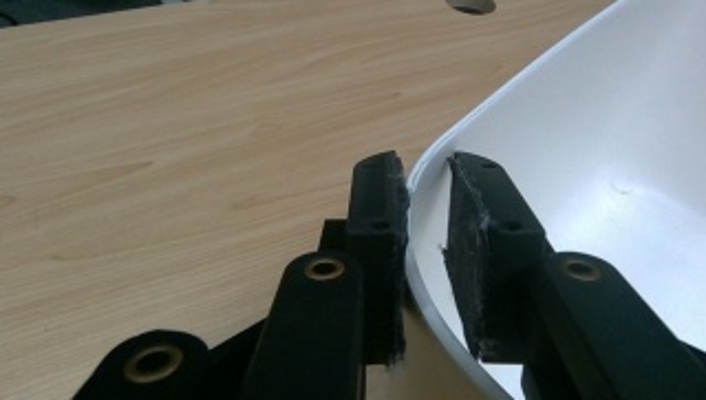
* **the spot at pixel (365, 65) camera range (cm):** 37.8
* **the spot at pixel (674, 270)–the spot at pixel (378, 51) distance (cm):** 26.3
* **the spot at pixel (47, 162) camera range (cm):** 29.4
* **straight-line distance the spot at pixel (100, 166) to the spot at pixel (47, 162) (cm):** 3.2
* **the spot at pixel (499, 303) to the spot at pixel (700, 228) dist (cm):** 24.8
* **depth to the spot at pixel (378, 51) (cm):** 39.2
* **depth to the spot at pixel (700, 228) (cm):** 25.9
